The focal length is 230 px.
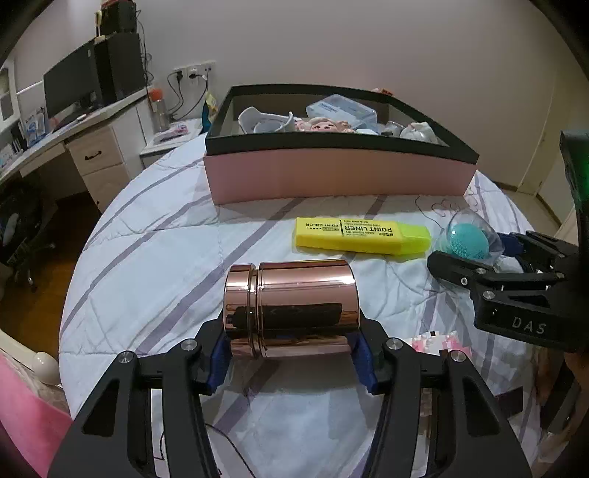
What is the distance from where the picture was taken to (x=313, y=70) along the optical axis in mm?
1011

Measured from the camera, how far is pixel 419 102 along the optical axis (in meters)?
1.159

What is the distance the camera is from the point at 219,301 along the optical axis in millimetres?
122

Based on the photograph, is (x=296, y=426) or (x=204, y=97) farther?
(x=204, y=97)

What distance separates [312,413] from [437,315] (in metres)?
0.097

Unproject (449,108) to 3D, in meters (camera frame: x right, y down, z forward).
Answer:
(1.218, -1.014, 1.169)

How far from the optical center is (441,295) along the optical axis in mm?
128

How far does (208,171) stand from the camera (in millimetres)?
159

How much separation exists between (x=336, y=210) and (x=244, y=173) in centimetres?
7.8

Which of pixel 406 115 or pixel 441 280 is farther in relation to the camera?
pixel 406 115

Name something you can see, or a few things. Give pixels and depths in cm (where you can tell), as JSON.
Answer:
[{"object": "desk", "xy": [92, 146]}, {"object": "yellow highlighter", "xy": [363, 235], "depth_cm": 14.6}, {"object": "rose-gold metal canister", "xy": [294, 305], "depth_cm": 8.4}, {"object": "pink box", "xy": [331, 176], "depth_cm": 17.8}]

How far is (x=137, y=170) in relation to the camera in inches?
34.67

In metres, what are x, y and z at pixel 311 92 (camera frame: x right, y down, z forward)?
(0.038, -0.246, 0.314)

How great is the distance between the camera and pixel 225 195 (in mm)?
177

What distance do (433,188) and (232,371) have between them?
239mm

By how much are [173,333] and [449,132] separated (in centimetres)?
34.6

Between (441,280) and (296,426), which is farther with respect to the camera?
(441,280)

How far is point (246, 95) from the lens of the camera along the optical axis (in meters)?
0.301
